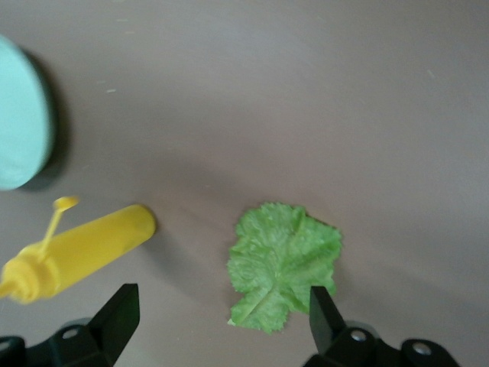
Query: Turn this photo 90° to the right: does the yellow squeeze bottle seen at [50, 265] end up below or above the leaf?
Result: above
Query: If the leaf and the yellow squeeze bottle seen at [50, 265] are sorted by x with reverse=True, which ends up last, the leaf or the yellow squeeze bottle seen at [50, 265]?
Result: the yellow squeeze bottle
